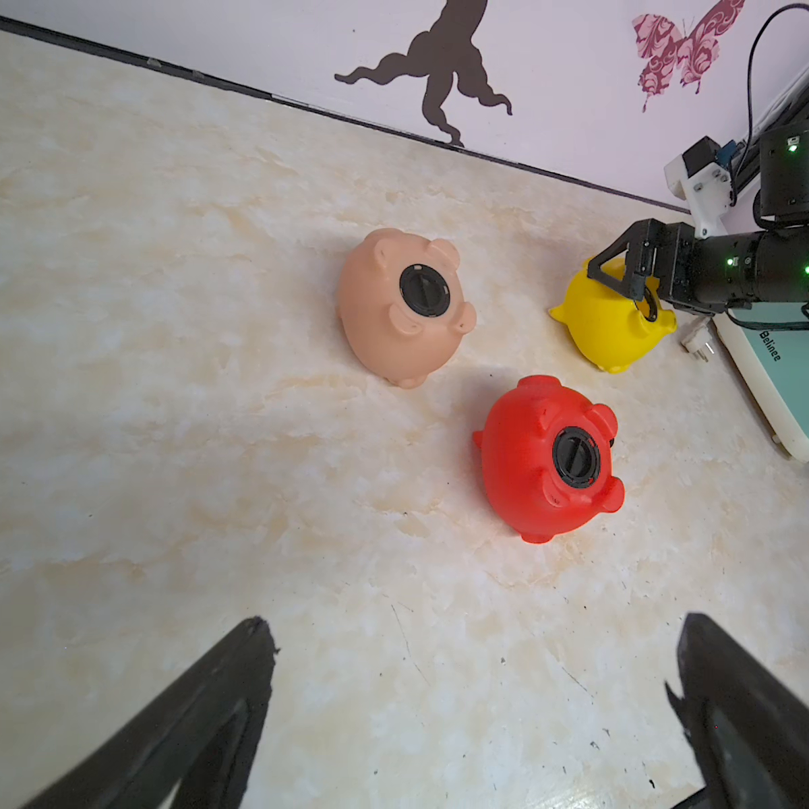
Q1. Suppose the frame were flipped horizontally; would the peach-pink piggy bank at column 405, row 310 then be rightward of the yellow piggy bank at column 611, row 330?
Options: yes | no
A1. yes

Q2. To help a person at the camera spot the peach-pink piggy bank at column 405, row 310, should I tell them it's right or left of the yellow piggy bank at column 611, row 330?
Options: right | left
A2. left

